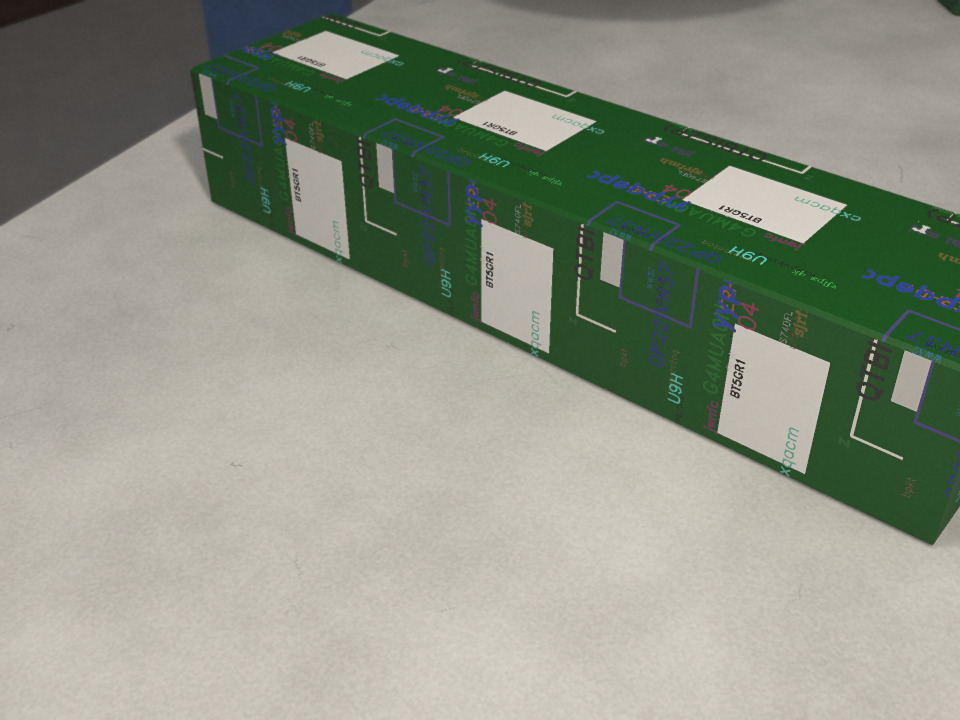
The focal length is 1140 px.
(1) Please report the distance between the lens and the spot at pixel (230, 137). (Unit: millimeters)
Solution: 266 mm.
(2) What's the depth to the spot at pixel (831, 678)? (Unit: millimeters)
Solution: 170 mm.
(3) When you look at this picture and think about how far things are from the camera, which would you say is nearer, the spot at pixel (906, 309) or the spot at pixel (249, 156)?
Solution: The spot at pixel (906, 309).
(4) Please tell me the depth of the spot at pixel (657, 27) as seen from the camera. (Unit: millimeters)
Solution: 379 mm.
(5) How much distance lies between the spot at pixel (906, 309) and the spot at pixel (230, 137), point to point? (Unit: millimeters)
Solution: 157 mm.
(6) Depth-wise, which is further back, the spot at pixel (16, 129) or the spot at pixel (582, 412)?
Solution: The spot at pixel (16, 129).
